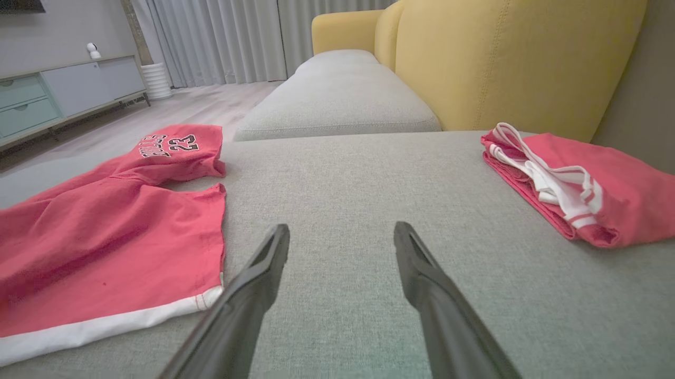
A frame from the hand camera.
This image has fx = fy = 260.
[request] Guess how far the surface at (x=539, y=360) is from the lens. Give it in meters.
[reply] approximately 0.149 meters
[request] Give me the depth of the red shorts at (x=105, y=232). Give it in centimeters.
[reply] approximately 22.4 centimeters
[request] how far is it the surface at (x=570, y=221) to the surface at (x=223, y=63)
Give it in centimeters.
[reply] approximately 428.9 centimeters
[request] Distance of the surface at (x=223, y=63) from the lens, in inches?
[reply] approximately 139.6 inches
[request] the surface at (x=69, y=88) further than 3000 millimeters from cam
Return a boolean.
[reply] false
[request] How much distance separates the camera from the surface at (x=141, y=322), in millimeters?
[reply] approximately 175 millimeters
